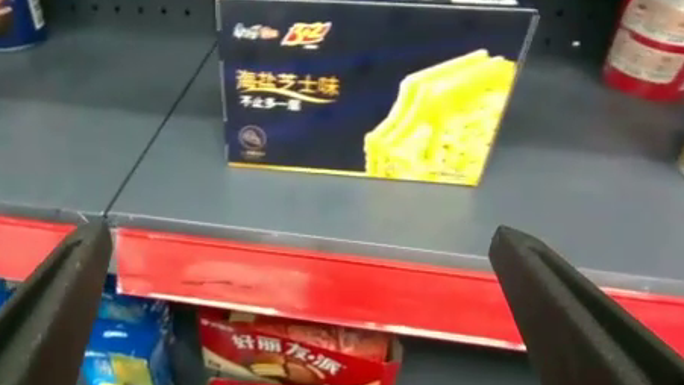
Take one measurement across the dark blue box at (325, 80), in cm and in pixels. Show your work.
Physical size ~ 17.0 cm
Edges: (221, 75), (512, 90)
Apparent size = sqrt((512 - 221)**2 + (90 - 75)**2) = 291 px
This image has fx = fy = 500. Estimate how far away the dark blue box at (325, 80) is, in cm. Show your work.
Depth = focal length * physical size / apparent size = 500 * 17.0 / 291 = 29.2 cm
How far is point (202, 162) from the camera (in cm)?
33.5
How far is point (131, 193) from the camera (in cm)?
31.1
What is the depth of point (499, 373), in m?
0.708
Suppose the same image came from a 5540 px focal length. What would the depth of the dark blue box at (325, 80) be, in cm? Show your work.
Depth = focal length * physical size / apparent size = 5540 * 17.0 / 291 = 323.6 cm
